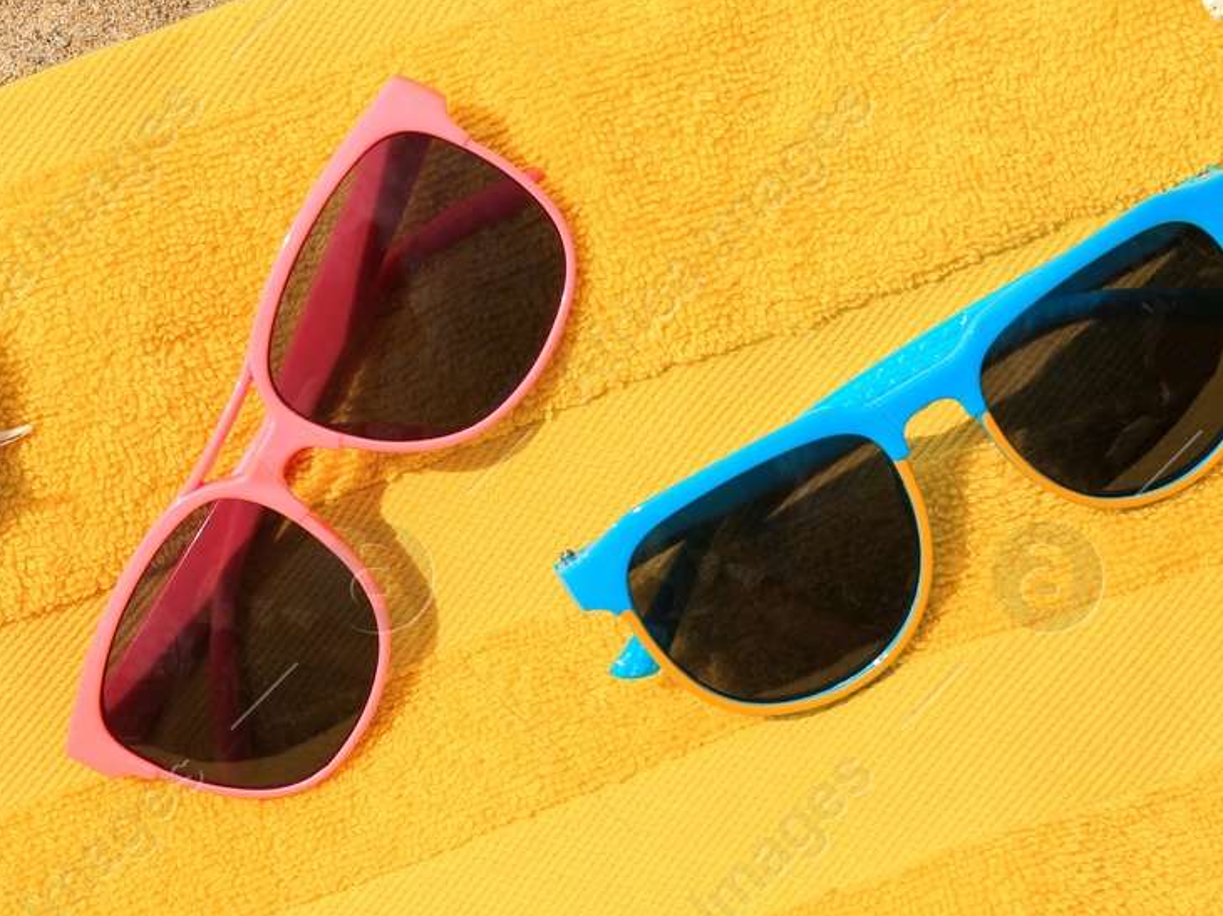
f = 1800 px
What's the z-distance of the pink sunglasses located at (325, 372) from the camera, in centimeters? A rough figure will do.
34cm from the camera.
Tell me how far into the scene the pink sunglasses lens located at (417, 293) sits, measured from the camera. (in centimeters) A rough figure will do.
About 35cm.
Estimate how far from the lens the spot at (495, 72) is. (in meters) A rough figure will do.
Roughly 0.36m.
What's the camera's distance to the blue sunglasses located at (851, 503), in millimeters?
It's about 339mm away.
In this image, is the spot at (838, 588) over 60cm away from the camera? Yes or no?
no
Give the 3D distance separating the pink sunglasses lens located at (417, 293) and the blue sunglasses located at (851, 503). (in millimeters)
That's roughly 92mm.
